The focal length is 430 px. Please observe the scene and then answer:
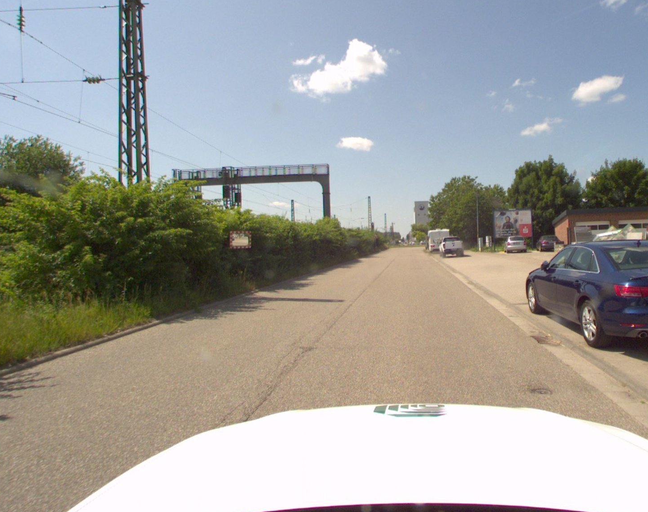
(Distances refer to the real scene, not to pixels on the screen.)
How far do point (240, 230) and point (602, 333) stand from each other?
475 inches

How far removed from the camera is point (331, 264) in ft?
90.2

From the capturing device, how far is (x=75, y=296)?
8.96 meters

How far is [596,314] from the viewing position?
5.26 meters

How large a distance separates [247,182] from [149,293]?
124 feet

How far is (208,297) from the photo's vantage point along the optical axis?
38.3ft

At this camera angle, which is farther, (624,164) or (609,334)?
(624,164)

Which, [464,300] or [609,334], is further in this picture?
[464,300]

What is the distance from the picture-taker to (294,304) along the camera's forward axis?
1105cm

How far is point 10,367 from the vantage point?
20.1ft

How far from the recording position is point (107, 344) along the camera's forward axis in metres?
7.40

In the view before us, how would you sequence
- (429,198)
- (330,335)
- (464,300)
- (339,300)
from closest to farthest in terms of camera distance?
(330,335) → (464,300) → (339,300) → (429,198)

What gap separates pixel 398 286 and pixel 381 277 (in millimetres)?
3772

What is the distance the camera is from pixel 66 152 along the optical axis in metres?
42.7

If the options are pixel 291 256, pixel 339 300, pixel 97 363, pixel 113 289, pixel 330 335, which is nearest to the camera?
pixel 97 363

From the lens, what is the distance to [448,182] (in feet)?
198

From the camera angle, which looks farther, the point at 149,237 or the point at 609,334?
the point at 149,237

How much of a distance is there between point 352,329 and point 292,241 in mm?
13596

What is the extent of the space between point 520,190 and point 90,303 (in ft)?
139

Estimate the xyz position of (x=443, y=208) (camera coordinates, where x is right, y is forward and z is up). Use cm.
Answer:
(1628, 5655, 639)

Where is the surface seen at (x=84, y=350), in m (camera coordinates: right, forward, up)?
(-3.34, 7.08, -1.33)

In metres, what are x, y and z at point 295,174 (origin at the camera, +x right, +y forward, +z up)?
(-2.62, 45.66, 8.23)

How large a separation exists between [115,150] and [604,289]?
13.6 metres
